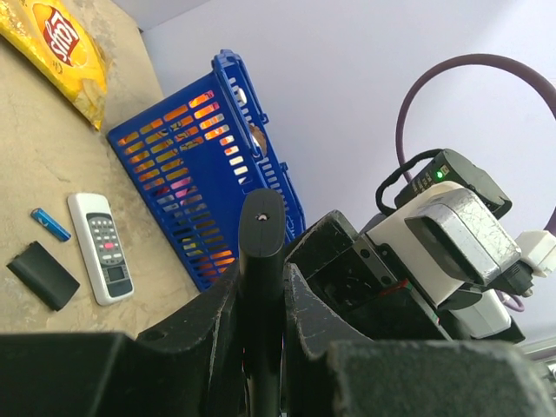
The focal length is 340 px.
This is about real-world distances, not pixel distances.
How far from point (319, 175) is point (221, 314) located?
29.02 inches

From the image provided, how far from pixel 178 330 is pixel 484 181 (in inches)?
9.39

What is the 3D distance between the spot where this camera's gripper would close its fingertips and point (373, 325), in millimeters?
94

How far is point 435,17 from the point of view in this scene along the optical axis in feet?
2.452

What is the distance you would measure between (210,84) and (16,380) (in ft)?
1.522

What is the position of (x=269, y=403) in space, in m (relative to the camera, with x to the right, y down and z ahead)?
(-0.005, 0.074, 0.129)

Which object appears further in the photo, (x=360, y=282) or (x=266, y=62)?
(x=266, y=62)

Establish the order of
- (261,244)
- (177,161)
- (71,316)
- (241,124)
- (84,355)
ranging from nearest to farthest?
(84,355)
(261,244)
(71,316)
(241,124)
(177,161)

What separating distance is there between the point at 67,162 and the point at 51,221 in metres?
0.095

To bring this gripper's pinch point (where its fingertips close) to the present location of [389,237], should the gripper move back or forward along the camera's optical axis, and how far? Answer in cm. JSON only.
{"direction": "forward", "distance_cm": 5.2}

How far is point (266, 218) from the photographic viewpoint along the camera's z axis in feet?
0.348

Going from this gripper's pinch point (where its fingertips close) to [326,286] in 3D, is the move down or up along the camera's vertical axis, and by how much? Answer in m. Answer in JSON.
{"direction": "down", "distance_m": 0.022}

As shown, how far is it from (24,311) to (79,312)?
0.196ft

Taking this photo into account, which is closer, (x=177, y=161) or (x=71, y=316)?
(x=71, y=316)

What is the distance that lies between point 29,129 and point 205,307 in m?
0.395

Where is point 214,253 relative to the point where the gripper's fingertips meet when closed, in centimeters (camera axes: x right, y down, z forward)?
(-11.0, 4.7, 42.9)

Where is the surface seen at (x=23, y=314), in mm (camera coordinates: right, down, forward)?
(-227, 90, 292)

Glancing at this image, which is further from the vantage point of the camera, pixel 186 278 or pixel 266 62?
pixel 266 62

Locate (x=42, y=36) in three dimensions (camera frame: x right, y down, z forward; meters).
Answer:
(-0.291, -0.211, 0.404)

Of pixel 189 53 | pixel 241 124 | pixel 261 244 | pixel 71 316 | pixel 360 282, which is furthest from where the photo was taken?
pixel 189 53

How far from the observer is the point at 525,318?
2.602 feet

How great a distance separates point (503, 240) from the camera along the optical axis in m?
0.154

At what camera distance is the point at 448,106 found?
0.759 meters

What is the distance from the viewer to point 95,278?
0.373 meters

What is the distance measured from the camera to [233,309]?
3.95 inches

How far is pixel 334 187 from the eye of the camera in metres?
0.807

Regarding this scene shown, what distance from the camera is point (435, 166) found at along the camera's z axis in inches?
9.19
